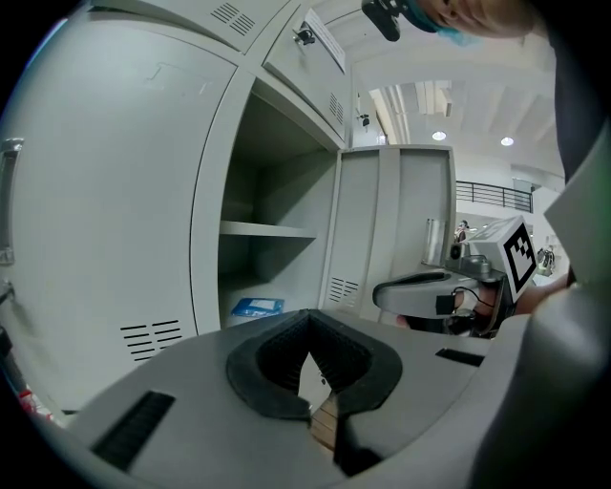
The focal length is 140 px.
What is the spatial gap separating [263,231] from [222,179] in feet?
0.450

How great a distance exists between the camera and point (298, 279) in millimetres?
431

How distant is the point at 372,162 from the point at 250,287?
1.693ft

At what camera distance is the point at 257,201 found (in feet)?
1.955

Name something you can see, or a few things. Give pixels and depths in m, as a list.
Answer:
- blue packet (255, 307): 0.336 m

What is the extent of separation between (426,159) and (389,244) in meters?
0.193

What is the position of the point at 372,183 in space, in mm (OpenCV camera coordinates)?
(144, -130, 285)

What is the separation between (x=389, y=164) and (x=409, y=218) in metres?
0.121

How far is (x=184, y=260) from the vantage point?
0.122 meters

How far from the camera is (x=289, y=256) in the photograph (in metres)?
0.458

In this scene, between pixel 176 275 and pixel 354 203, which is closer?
pixel 176 275

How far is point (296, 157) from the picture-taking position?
423mm

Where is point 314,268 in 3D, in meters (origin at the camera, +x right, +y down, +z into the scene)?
(0.022, 0.070, 0.389)

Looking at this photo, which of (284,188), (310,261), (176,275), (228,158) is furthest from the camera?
(284,188)

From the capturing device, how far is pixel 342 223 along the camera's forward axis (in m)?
0.336

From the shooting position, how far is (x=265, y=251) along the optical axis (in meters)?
0.546

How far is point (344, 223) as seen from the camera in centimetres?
33.3

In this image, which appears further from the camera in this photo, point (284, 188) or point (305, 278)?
point (284, 188)
